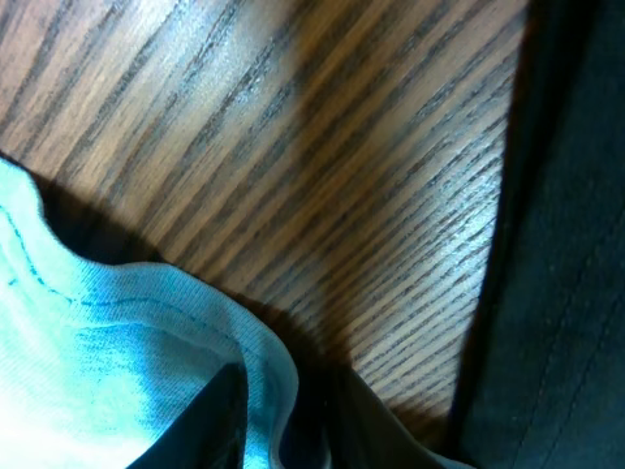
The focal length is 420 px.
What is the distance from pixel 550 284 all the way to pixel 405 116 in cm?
4.2

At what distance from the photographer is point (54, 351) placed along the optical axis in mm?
87

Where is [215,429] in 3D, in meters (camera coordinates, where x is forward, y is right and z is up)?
(0.064, -0.015, -0.030)

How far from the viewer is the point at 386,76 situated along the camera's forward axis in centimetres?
6.6

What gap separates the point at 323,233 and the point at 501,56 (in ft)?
0.131

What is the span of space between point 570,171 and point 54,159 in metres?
0.088

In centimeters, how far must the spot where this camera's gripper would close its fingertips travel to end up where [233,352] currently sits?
1.5

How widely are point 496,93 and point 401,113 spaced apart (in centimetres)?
1.4

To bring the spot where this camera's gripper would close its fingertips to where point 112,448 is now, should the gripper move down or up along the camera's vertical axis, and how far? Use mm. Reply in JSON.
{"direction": "down", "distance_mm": 20}

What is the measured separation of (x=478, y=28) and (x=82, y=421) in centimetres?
11.5

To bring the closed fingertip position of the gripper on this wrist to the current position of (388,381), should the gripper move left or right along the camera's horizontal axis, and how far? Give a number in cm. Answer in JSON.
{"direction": "right", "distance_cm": 2.4}

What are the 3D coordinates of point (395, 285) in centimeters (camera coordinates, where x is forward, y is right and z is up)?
(8.5, 1.6, -1.0)

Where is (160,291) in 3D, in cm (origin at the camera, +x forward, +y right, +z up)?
(8.2, -3.0, -1.1)

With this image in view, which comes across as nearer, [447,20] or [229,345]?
[447,20]

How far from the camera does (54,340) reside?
0.281ft

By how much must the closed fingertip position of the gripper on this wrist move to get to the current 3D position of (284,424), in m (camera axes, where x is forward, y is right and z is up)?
(0.001, 0.000, -0.008)

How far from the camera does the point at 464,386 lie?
0.098 meters

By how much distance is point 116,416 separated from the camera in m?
0.097

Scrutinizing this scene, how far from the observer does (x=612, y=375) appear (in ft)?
0.301

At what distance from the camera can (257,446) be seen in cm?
9.9

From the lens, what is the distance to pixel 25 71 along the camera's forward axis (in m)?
0.065

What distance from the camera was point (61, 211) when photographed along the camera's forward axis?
0.254 feet

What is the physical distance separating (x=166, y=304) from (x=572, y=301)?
7.8 cm
